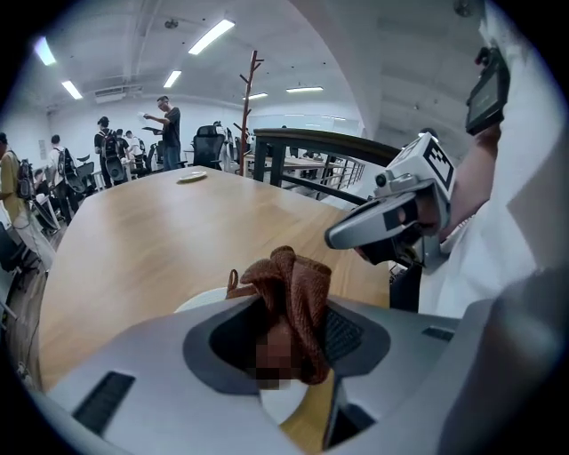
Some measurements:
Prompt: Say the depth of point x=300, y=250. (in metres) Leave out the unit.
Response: 0.254

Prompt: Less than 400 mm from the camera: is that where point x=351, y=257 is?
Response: Yes.

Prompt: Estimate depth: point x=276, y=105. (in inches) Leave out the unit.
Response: 149.9

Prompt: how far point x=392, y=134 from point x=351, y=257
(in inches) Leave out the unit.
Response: 188.6

